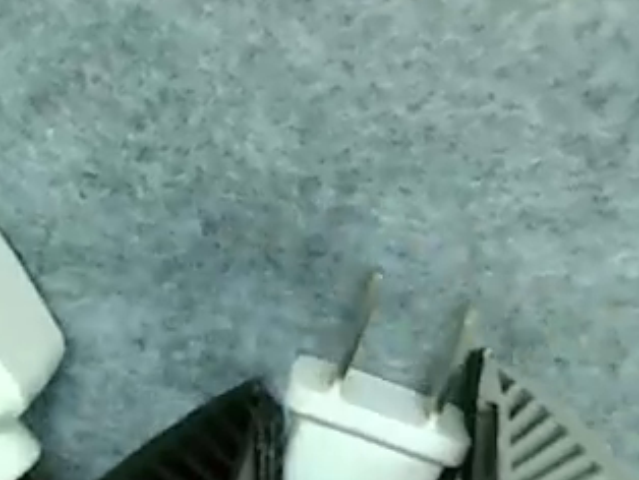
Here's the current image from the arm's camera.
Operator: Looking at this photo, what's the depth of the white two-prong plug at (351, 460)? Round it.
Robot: It's roughly 11 cm from the lens.
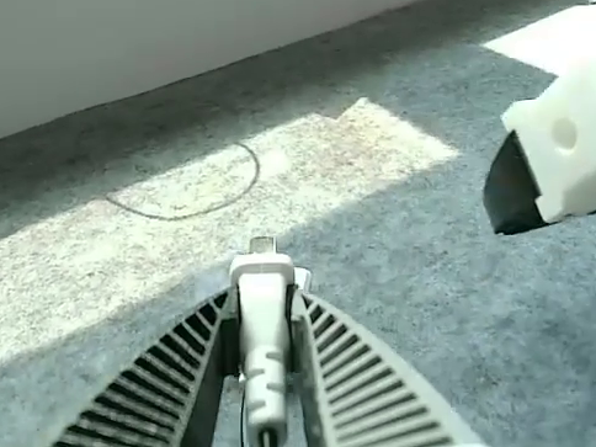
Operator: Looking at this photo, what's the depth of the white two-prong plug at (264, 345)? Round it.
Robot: It's roughly 12 cm from the lens.
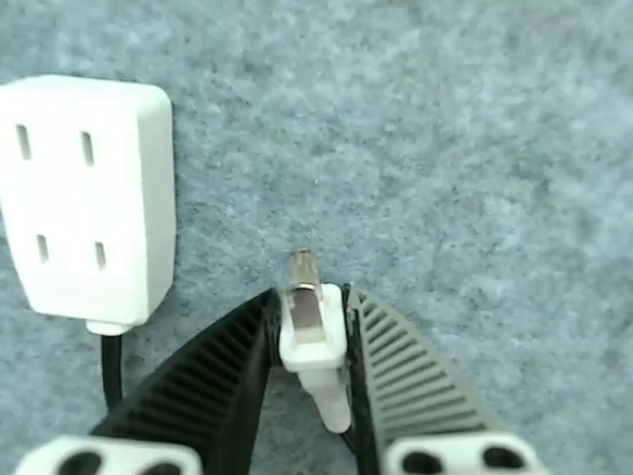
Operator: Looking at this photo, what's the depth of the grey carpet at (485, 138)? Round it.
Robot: It's roughly 11 cm from the lens.
